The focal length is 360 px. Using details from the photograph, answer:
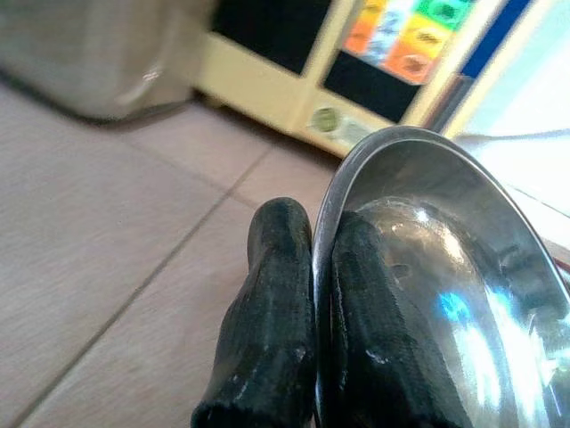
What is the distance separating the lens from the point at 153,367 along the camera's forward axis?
12.3 centimetres

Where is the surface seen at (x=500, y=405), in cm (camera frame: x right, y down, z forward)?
(10.1, 9.1, 16.8)

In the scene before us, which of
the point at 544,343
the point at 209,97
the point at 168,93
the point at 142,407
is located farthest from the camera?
the point at 209,97

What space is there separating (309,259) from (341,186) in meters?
0.028

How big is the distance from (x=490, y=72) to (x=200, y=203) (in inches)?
8.97

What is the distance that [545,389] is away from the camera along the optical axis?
17.1 cm

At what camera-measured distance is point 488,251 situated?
7.54 inches

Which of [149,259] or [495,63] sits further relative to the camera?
[495,63]

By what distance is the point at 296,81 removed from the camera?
278 millimetres

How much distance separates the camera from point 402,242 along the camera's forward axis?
0.570 feet

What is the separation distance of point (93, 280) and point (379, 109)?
231 mm

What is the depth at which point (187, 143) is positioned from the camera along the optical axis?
260 millimetres

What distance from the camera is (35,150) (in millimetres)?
186

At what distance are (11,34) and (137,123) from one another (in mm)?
80

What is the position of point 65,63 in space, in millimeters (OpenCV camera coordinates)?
(-124, -84, 198)

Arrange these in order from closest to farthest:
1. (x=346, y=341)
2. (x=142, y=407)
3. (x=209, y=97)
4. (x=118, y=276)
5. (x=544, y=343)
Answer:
(x=346, y=341) < (x=142, y=407) < (x=118, y=276) < (x=544, y=343) < (x=209, y=97)

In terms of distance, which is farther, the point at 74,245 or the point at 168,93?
the point at 168,93

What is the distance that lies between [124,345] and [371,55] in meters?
0.244

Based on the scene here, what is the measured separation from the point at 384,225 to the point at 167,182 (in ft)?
0.416

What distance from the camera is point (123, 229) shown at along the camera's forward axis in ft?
0.550

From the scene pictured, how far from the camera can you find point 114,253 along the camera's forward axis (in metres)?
0.154

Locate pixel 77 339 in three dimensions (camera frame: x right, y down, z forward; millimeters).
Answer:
(-71, 42, 120)

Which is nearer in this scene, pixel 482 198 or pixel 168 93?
pixel 482 198
